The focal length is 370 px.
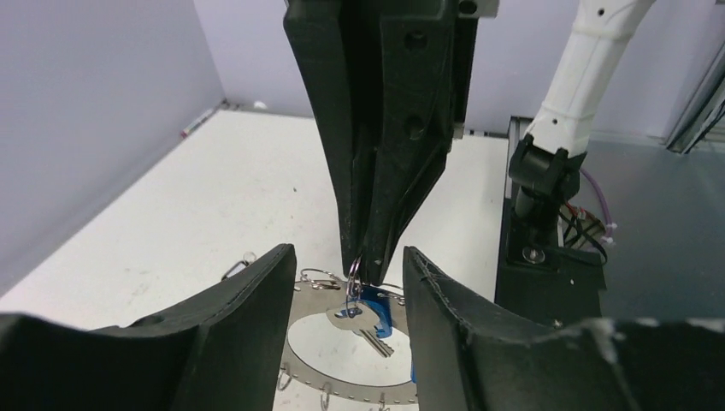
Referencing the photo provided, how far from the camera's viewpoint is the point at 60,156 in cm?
64.3

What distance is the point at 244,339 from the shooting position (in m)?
0.085

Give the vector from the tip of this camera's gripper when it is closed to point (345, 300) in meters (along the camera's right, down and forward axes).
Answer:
(-0.002, 0.028, 0.035)

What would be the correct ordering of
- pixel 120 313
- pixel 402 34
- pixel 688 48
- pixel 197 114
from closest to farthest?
pixel 402 34 < pixel 120 313 < pixel 688 48 < pixel 197 114

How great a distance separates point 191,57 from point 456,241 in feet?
2.485

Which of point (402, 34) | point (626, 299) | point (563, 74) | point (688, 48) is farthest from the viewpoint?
point (688, 48)

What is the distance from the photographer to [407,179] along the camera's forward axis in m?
0.158

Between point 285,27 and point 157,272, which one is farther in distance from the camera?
point 157,272

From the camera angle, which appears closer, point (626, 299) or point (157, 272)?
point (626, 299)

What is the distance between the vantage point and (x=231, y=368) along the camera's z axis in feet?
0.253

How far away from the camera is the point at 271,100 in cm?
97.0

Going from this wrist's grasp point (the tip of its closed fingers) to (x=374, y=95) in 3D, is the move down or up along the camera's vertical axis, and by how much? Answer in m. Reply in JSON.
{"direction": "up", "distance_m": 0.066}

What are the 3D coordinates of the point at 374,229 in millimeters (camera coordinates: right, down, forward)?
(7, 9, 169)

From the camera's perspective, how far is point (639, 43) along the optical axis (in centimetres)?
63.1

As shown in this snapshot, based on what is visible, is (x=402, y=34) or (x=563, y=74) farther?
(x=563, y=74)

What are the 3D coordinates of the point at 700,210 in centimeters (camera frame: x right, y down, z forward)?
(53.3, 0.0, 57.3)

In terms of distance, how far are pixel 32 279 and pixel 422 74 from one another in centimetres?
72.0

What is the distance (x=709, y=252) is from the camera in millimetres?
516

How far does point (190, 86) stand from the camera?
894 mm

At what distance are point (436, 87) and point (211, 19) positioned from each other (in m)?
0.924

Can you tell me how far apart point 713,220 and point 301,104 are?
0.843m

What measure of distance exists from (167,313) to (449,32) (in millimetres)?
114

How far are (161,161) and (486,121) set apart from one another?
717 mm

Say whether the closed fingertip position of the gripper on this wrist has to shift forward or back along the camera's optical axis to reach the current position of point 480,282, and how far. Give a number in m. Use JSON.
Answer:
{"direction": "forward", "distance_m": 0.362}

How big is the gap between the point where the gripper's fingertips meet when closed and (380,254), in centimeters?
2.8

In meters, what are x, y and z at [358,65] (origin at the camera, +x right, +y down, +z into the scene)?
(-0.001, -0.056, 0.143)

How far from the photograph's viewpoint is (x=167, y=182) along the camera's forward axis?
2.412 ft
